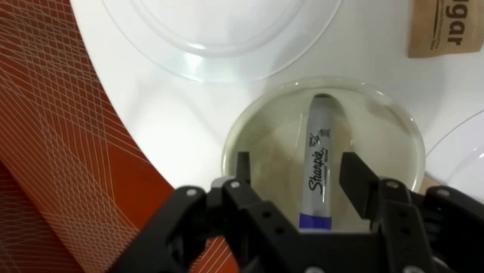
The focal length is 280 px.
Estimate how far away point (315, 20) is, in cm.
19.8
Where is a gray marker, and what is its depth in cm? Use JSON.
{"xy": [315, 216], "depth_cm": 19.1}
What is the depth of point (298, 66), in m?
0.214
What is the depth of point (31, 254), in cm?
60.7
